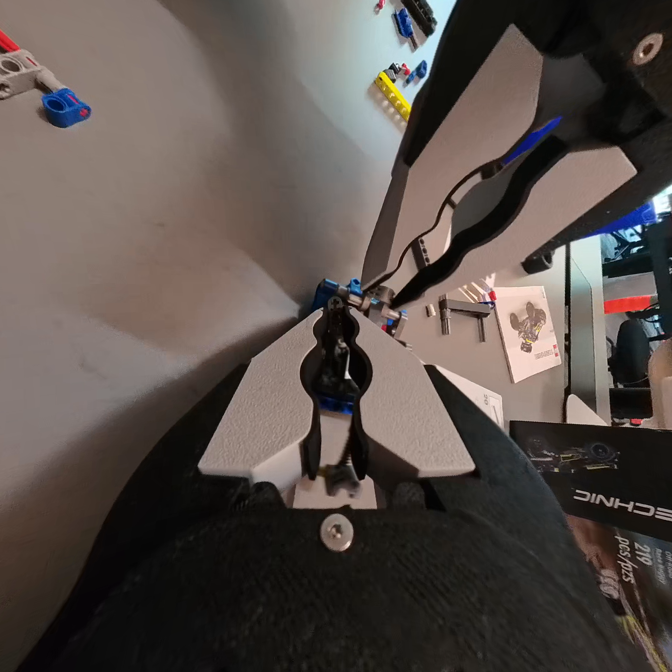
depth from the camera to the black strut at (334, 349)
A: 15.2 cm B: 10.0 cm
A
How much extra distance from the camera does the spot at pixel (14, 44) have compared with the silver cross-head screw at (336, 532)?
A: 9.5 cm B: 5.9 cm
B
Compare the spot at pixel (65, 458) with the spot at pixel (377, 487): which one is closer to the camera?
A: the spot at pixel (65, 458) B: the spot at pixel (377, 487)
A
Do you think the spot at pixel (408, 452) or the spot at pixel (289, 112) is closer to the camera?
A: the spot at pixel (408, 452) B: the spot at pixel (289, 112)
A
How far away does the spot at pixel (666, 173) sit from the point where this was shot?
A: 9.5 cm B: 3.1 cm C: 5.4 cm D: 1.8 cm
A
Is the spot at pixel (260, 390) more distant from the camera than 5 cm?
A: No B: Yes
B
